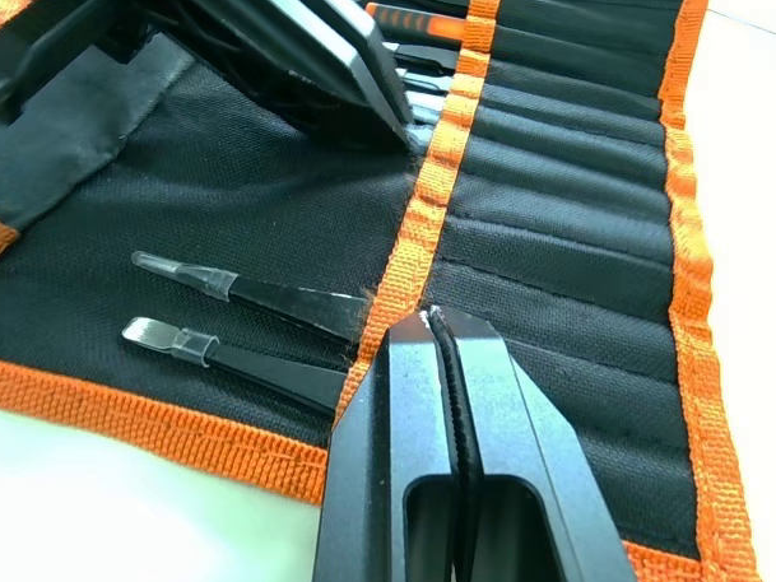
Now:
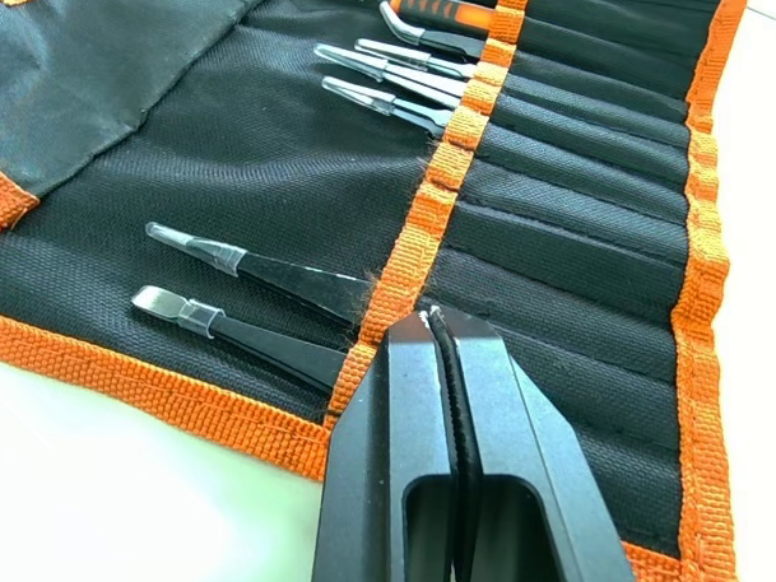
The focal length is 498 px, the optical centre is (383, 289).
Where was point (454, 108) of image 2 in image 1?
[435, 123]
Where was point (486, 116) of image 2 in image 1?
[467, 129]
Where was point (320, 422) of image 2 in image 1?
[324, 446]
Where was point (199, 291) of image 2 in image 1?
[191, 319]
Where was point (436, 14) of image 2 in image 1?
[408, 28]
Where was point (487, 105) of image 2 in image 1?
[467, 118]
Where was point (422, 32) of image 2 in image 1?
[396, 46]
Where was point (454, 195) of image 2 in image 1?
[443, 210]
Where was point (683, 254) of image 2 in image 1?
[669, 253]
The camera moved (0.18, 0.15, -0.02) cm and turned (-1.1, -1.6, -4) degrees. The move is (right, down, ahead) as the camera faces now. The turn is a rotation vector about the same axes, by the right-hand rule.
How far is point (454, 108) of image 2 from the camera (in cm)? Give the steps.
In image 1: (435, 123)
Lens distortion: small
With the camera's turn undone = (435, 123) rotated by (1.1, 1.6, 4) degrees = (461, 116)
Shift in y = 116 - 108 = 8 px, too small to triangulate
Depth by eye ~ 14.3 cm
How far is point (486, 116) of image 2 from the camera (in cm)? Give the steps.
In image 1: (467, 129)
Lens distortion: small
With the camera's turn undone = (467, 129) rotated by (1.1, 1.6, 4) degrees = (493, 124)
Shift in y = 124 - 116 = 8 px, too small to triangulate
Depth by eye ~ 14.2 cm
